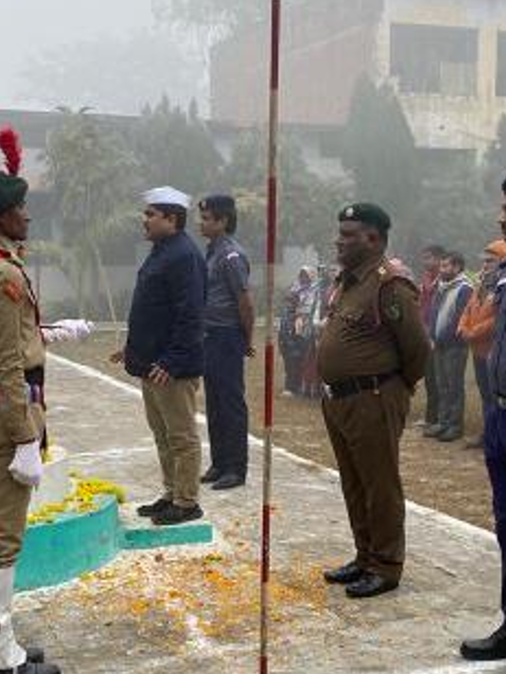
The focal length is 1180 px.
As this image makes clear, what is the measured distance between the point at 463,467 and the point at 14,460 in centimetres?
614

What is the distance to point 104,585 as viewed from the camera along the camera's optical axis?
567 cm

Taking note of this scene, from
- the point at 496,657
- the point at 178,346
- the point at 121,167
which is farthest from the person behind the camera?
the point at 121,167

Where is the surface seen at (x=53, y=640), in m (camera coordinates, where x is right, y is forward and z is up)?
(-0.84, 4.92, -1.28)

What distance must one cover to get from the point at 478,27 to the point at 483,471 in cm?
2670

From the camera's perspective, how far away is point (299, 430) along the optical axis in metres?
12.0

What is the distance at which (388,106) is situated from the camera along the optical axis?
99.4 ft

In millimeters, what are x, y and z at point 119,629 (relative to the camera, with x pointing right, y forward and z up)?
(-579, 5067, -1267)

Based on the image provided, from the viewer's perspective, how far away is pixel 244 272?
8040mm

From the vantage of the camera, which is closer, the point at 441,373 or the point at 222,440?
the point at 222,440

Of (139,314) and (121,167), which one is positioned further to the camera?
(121,167)

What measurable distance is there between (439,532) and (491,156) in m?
25.5

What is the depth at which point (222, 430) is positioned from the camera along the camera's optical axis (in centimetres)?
799

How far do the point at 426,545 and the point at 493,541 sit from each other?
1.35 ft

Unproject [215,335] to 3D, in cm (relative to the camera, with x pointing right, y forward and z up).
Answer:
(-25, 800, 0)

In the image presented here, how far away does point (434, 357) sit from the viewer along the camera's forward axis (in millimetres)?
11450

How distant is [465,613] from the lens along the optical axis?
5.39m

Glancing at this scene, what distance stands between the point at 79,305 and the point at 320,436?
17226 mm

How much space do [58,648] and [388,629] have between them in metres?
1.44

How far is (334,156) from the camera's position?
1256 inches

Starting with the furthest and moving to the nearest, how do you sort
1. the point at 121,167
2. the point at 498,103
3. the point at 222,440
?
the point at 498,103 → the point at 121,167 → the point at 222,440

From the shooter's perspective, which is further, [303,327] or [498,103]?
[498,103]

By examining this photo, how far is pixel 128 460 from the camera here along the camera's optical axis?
9083 mm
